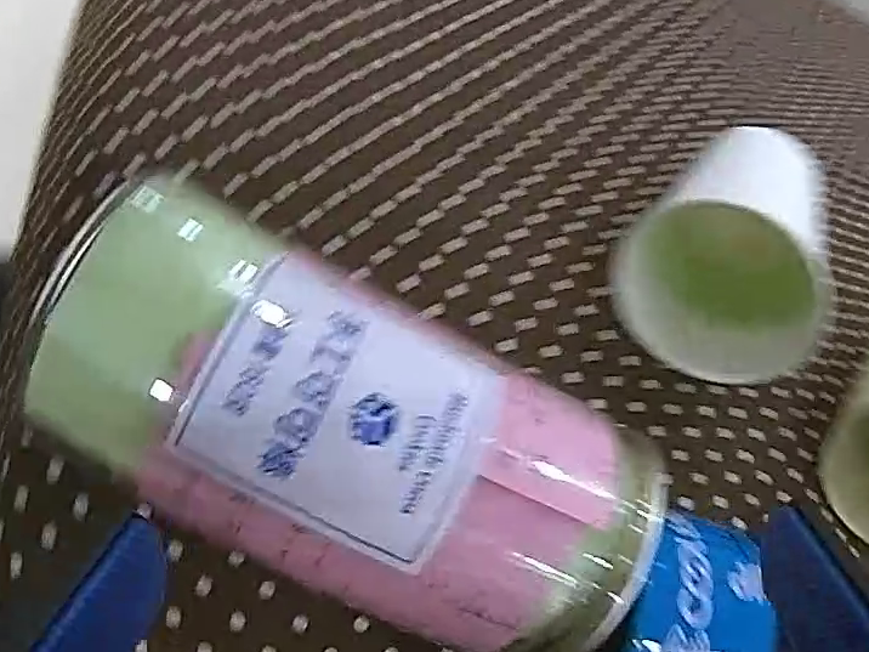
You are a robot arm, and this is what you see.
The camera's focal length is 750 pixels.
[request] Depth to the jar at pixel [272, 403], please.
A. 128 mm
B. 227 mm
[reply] A.
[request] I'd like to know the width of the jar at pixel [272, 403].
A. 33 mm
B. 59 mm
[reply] B.
